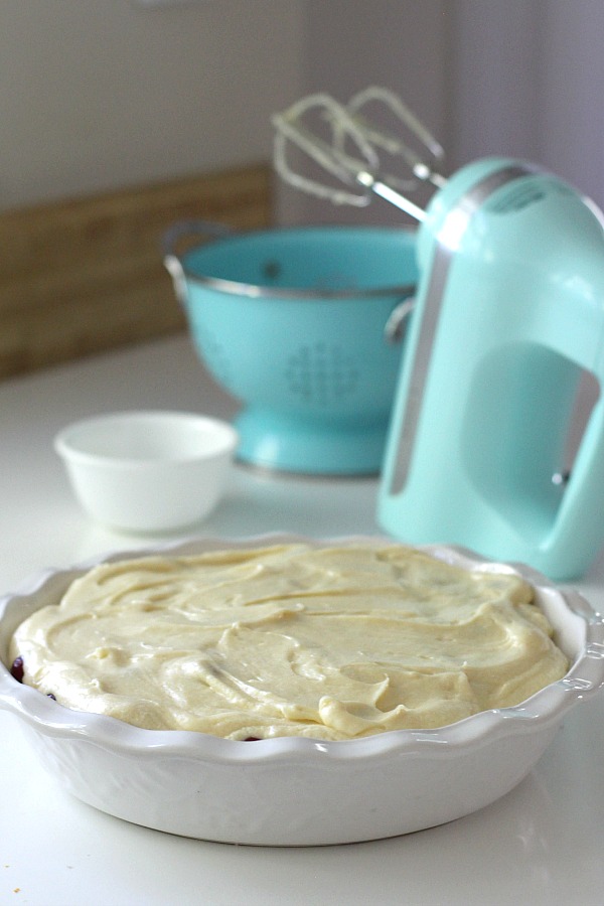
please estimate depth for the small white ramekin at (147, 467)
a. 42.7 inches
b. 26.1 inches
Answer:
a.
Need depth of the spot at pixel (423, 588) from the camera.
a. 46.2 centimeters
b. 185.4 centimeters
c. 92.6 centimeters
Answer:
c.
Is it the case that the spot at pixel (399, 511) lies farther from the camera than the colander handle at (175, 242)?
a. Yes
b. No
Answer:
b.
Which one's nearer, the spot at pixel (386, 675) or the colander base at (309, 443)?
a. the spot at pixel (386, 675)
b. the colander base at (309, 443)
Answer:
a.
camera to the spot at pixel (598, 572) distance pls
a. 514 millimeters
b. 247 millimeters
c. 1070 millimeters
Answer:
c.
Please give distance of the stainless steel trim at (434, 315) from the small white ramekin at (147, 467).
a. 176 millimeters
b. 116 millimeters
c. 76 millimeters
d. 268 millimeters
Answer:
a.
